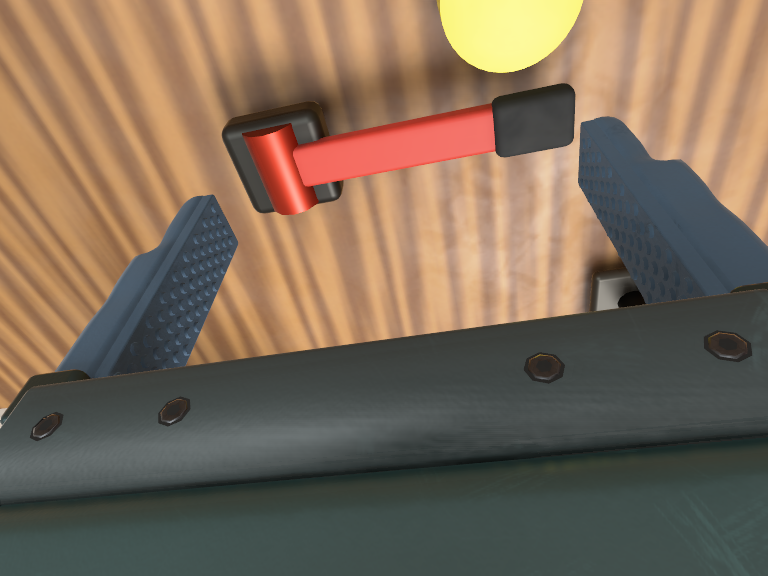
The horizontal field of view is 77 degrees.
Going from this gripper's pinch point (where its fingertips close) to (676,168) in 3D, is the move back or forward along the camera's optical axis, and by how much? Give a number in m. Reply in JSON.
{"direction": "back", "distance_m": 0.044}

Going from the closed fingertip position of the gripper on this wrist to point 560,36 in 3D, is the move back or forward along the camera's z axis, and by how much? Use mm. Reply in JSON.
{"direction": "forward", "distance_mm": 115}

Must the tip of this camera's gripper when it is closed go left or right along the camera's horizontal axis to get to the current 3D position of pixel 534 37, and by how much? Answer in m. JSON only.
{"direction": "right", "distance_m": 0.079}

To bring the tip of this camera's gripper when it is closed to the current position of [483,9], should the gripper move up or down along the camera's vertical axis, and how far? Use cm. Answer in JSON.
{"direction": "up", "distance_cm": 11.6}

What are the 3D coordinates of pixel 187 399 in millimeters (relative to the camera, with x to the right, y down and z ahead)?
(-28, 16, 68)

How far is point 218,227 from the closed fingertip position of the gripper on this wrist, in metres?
0.06

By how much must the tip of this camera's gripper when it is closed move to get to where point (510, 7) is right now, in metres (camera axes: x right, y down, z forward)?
(0.064, -0.116, 0.103)

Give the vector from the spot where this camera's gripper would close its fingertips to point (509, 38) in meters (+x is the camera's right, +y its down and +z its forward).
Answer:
(0.066, -0.105, 0.113)

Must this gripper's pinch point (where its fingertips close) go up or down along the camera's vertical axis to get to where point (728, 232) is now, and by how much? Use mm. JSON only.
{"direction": "down", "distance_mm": 21}

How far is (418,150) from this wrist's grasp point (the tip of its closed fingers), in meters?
0.18

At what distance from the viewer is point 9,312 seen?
19.72 inches

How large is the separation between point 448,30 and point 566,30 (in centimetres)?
6.4

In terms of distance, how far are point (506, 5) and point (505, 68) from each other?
0.03 meters

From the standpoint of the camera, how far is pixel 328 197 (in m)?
0.35

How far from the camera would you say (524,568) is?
1.69 inches

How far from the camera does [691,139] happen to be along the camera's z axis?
35.8 centimetres

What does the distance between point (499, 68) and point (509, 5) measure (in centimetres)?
3.3

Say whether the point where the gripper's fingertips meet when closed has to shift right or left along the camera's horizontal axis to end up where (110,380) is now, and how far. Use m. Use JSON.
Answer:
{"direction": "left", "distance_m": 0.046}

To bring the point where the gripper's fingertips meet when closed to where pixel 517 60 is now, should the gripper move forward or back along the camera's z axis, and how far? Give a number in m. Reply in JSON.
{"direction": "forward", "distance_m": 0.123}

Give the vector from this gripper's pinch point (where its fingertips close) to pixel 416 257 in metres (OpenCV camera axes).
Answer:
(0.027, 0.003, 0.288)
